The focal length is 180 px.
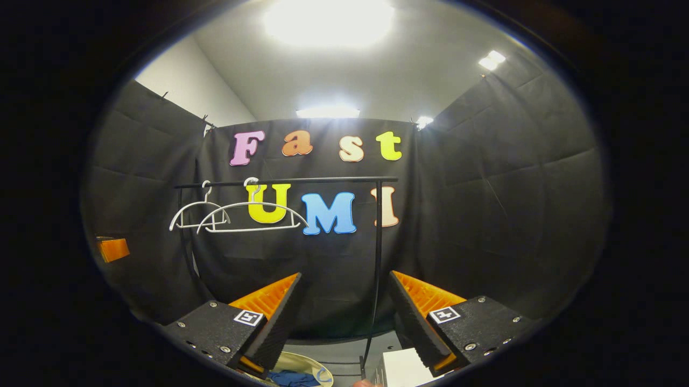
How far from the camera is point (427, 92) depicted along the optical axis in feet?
7.16

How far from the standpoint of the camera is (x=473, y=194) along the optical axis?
68.4 cm

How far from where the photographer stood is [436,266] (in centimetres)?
86.5

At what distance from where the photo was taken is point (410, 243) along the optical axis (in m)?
1.08

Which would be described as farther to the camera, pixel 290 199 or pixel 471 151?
pixel 290 199

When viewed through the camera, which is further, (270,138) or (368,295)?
(270,138)

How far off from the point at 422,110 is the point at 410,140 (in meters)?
2.32

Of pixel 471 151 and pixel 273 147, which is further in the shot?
pixel 273 147

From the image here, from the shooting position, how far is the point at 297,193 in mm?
1108

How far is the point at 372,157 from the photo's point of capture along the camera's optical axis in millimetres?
1210

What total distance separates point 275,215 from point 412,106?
3.18 metres

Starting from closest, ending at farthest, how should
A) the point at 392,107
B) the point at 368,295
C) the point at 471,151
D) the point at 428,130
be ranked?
the point at 471,151 < the point at 368,295 < the point at 428,130 < the point at 392,107

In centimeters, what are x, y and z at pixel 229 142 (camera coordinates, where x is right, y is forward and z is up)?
(-94.2, 108.8, 50.8)

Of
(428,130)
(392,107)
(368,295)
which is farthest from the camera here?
(392,107)

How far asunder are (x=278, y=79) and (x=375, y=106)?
1841mm

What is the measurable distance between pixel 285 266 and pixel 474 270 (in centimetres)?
106.7

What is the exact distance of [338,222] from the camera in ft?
3.61

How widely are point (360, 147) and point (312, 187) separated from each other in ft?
1.61

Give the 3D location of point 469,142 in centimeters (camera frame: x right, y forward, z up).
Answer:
(66.3, 70.8, 33.9)

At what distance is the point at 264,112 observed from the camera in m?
2.69

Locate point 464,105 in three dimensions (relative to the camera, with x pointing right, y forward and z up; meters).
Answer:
(0.695, 0.685, 0.618)

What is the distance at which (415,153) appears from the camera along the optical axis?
1237mm

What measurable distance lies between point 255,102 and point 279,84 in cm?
68.8
